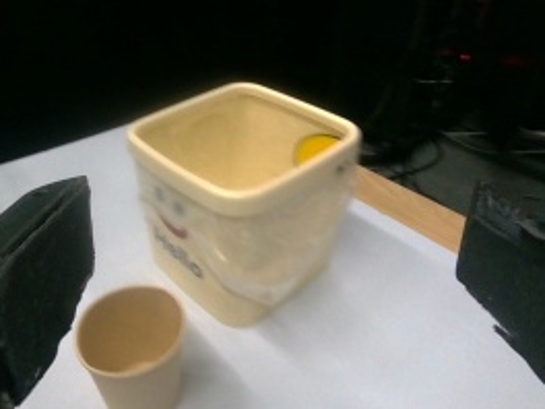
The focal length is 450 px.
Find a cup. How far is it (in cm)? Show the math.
Location: (133, 323)
Endpoints: (79, 356), (178, 356)
Span in pixels = 178 - 79 = 99 px
True span: about 6.7 cm
Distance = focal length * true span / span in pixels = 450 * 6.7 / 99 = 30.5 cm
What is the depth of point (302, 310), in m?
0.408
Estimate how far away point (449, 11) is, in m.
1.815
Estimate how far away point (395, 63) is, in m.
1.486
